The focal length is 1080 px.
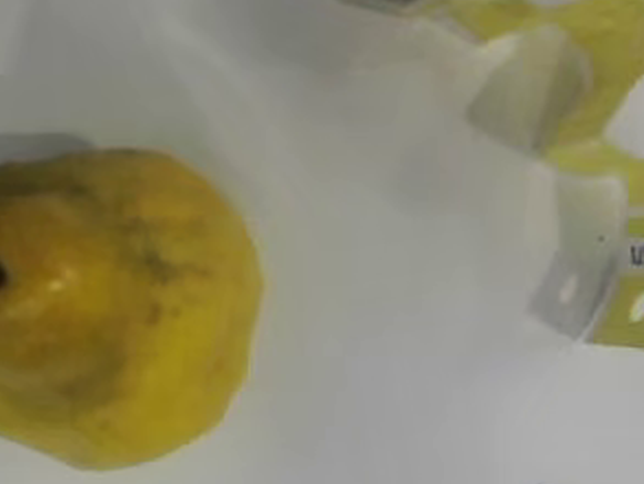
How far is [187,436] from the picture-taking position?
0.710ft

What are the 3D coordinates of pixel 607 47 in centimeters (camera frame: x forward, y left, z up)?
(27.1, -6.8, 4.6)

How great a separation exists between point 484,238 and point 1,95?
126mm

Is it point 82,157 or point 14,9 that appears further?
point 14,9

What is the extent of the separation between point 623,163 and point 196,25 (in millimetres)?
107

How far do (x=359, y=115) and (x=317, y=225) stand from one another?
30 mm

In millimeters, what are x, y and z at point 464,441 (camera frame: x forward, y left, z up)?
(276, -36, -50)

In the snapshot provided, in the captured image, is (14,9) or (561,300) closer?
(14,9)

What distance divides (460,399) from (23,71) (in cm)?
13.5

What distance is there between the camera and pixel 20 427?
0.208 m

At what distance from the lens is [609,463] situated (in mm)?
285

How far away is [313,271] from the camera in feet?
0.886

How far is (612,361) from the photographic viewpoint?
11.30 inches

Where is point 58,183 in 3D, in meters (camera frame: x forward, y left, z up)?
(0.203, 0.050, 0.011)

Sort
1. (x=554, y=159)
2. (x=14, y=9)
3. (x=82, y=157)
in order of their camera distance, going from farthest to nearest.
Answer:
(x=554, y=159)
(x=14, y=9)
(x=82, y=157)

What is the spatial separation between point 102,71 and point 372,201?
74 mm

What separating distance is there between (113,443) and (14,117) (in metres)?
0.091

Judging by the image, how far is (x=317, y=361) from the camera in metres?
0.269

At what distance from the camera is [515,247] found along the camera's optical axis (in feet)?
0.927

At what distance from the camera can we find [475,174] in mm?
281

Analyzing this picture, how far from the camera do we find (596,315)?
0.939ft

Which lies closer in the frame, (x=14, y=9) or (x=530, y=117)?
(x=14, y=9)

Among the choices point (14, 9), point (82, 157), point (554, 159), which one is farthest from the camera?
point (554, 159)
